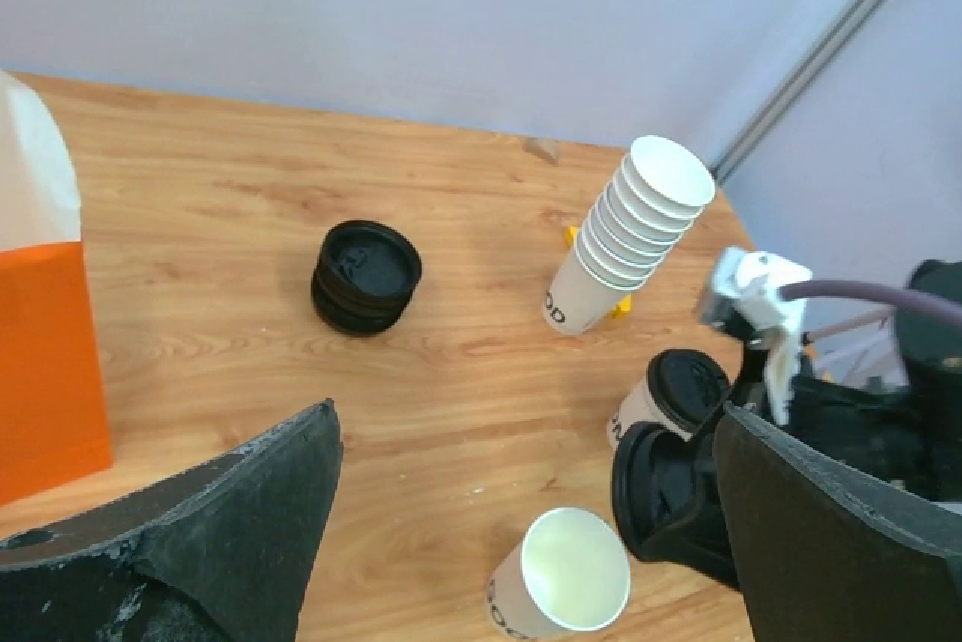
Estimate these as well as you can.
- With y measured upward from the image's bottom edge, is the y of the black lid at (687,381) greater than the y of the top cup at (665,172)?
- no
- Which is nearer to bumping into the bottom border of the picture: the top cup at (665,172) or the black lid?
- the black lid
- For the black lid to come early in a sideways sweep across the picture, which side should the sweep start on, right or left?
- right
- Would the black lid appear on the left or right if this photo were shown mirrored?
- left
